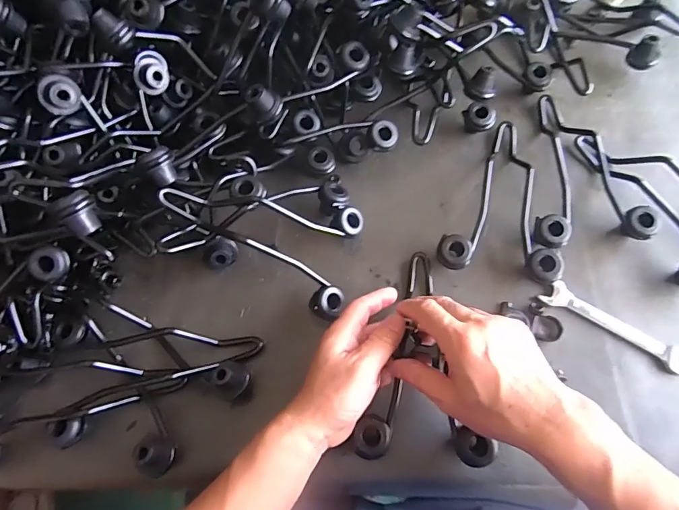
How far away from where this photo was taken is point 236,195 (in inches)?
16.49

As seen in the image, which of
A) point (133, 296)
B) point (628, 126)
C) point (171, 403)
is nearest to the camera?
point (171, 403)

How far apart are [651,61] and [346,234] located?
0.409m

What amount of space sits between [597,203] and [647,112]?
15.4 cm

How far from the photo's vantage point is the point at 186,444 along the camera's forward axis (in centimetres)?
40.5

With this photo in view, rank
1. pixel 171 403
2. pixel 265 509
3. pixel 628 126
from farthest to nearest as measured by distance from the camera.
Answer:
pixel 628 126 > pixel 171 403 > pixel 265 509

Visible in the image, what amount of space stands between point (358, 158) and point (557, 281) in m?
0.245

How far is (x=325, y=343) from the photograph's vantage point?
35.5cm

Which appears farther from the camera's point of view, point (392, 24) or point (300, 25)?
point (300, 25)

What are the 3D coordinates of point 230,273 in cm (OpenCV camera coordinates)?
(-11.7, 2.0, 46.5)

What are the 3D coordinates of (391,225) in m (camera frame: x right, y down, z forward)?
(0.057, -0.032, 0.476)

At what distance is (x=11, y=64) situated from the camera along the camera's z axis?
417 mm

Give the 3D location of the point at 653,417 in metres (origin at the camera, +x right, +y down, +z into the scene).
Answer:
(0.283, 0.147, 0.392)

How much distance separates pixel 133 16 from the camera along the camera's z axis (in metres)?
0.415

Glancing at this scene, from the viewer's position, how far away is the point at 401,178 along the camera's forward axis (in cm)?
50.5

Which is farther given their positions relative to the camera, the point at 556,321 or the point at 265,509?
the point at 556,321

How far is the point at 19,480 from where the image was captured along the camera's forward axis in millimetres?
392

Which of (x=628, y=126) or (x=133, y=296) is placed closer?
(x=133, y=296)

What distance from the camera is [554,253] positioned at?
42.0 cm

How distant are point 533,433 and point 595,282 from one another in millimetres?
213

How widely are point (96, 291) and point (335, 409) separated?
28.3 cm

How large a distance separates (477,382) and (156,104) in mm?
410

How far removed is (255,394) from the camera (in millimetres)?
425
